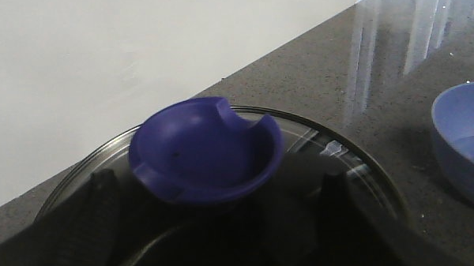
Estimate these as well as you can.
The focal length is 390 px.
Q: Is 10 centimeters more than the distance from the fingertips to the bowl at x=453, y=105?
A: No
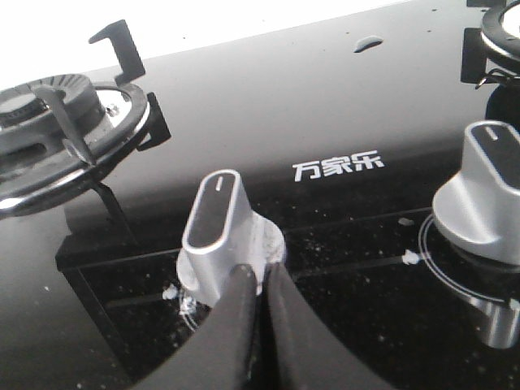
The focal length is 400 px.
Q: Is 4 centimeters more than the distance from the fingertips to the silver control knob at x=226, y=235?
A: Yes
